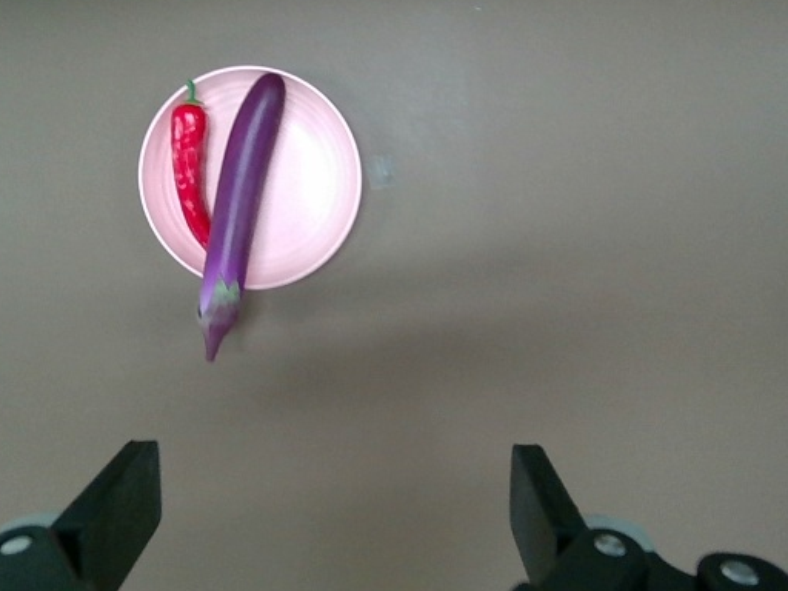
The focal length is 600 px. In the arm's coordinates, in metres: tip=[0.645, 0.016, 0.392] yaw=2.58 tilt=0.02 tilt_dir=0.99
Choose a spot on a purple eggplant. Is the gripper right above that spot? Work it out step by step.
Purple eggplant: pixel (253, 137)
Where the gripper would land: (365, 249)
Gap right in the picture: about -0.095 m
Gap up in the picture: about 0.104 m
Picture right, in the arm's axes = (cos(yaw), sin(yaw)) = (cos(2.58), sin(2.58)) = (-0.846, 0.533)
Picture up, in the arm's axes = (-sin(yaw), cos(yaw)) = (-0.533, -0.846)
Move = gap right * picture right + gap up * picture up = -0.095 * (-0.846, 0.533) + 0.104 * (-0.533, -0.846) = (0.025, -0.139) m
Goal = tip + move = (0.645, 0.016) + (0.025, -0.139) = (0.670, -0.123) m
Distance to move = sqrt(0.025^2 + (-0.139)^2) = 0.141 m
Lined up (within 0.02 m)? 0.141 >= 0.02, so no
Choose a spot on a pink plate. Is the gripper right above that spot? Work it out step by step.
Pink plate: pixel (311, 200)
Where the gripper would land: (365, 249)
Gap right in the picture: about -0.050 m
Gap up in the picture: about 0.047 m
Picture right, in the arm's axes = (cos(yaw), sin(yaw)) = (cos(2.58), sin(2.58)) = (-0.846, 0.533)
Picture up, in the arm's axes = (-sin(yaw), cos(yaw)) = (-0.533, -0.846)
Move = gap right * picture right + gap up * picture up = -0.050 * (-0.846, 0.533) + 0.047 * (-0.533, -0.846) = (0.017, -0.066) m
Goal = tip + move = (0.645, 0.016) + (0.017, -0.066) = (0.662, -0.050) m
Distance to move = sqrt(0.017^2 + (-0.066)^2) = 0.068 m
Lined up (within 0.02 m)? 0.068 >= 0.02, so no
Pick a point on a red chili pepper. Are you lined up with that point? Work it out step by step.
Red chili pepper: pixel (191, 123)
Where the gripper would land: (365, 249)
Gap right in the picture: about -0.151 m
Gap up in the picture: about 0.119 m
Picture right, in the arm's axes = (cos(yaw), sin(yaw)) = (cos(2.58), sin(2.58)) = (-0.846, 0.533)
Picture up, in the arm's axes = (-sin(yaw), cos(yaw)) = (-0.533, -0.846)
Move = gap right * picture right + gap up * picture up = -0.151 * (-0.846, 0.533) + 0.119 * (-0.533, -0.846) = (0.064, -0.181) m
Goal = tip + move = (0.645, 0.016) + (0.064, -0.181) = (0.709, -0.165) m
Distance to move = sqrt(0.064^2 + (-0.181)^2) = 0.192 m
Lined up (within 0.02 m)? 0.192 >= 0.02, so no
